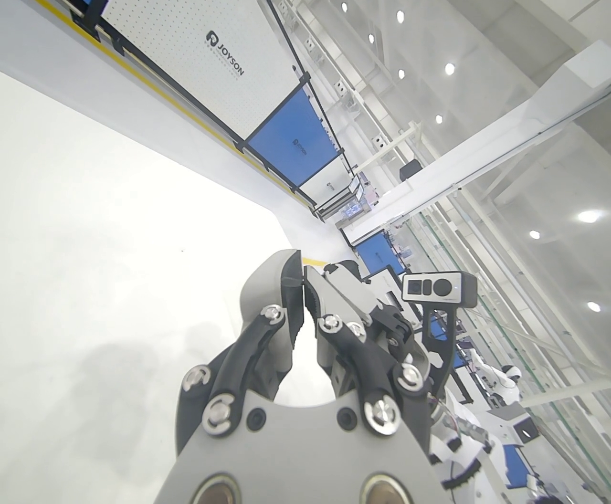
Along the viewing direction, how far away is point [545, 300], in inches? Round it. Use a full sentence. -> From the viewpoint of this photo, point [545, 300] is 124 in away.
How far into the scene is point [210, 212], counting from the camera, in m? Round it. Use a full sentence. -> From the lens, point [210, 212] is about 0.43 m away.
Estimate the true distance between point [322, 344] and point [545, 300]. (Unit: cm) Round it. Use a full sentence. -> The vector from point [322, 344] to point [545, 300] has a length of 480 cm.
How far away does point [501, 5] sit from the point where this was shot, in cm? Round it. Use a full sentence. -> The distance between the lens and point [501, 5] is 223 cm.
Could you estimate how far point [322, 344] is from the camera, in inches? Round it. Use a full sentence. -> The distance from the camera to point [322, 344] is 3 in.
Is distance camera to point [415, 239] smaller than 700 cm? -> yep
